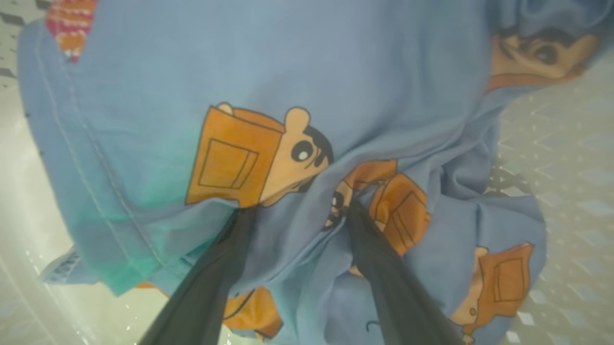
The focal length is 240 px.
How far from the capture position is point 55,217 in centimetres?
11.6

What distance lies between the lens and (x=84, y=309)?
4.93 inches

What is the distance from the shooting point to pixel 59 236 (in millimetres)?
119
